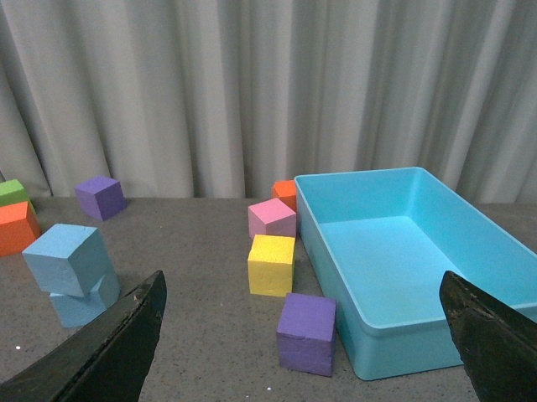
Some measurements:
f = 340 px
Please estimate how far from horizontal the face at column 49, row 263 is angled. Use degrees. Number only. 89
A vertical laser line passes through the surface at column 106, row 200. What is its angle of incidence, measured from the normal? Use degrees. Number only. 89
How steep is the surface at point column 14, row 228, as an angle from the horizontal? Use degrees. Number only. 90
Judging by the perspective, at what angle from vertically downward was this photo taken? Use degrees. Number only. 60
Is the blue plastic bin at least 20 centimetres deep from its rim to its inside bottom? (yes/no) no
